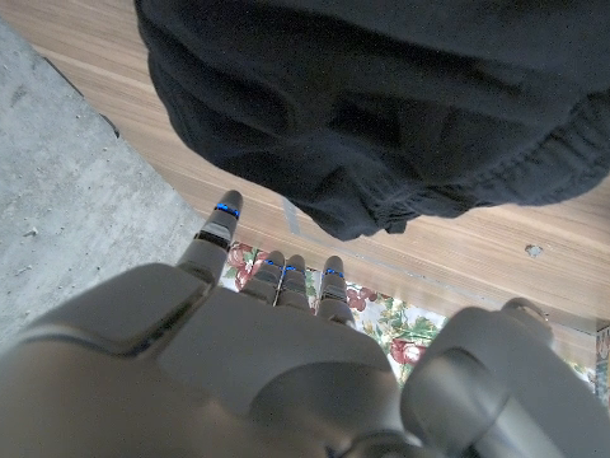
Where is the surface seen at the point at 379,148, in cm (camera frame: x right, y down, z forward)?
(2.7, -2.7, 9.9)

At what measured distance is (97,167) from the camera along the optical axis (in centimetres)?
38.1

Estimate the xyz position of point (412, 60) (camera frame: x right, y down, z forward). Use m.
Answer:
(0.027, -0.039, 0.068)

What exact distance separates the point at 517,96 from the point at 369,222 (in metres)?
0.097

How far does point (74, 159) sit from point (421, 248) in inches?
16.35

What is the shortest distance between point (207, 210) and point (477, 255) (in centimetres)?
46.4

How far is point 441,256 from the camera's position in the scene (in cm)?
34.4

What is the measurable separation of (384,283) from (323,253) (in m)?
0.148

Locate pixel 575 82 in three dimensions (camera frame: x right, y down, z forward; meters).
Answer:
(0.067, -0.034, 0.063)

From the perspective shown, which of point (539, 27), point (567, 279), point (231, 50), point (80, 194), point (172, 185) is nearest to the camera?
point (539, 27)

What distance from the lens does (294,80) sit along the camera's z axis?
0.262 ft

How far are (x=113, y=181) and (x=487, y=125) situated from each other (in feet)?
1.481

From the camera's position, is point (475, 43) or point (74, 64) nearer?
point (475, 43)

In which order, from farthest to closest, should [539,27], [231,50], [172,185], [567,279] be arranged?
1. [172,185]
2. [567,279]
3. [231,50]
4. [539,27]

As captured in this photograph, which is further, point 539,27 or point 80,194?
point 80,194

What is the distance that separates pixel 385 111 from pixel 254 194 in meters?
0.318

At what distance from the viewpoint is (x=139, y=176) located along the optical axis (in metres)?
0.448

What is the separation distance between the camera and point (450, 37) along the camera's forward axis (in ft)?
0.200

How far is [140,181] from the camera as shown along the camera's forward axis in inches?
17.83

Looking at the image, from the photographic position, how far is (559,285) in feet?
0.949

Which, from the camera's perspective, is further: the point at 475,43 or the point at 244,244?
the point at 244,244

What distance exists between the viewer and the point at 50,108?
313mm

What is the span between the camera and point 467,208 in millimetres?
132
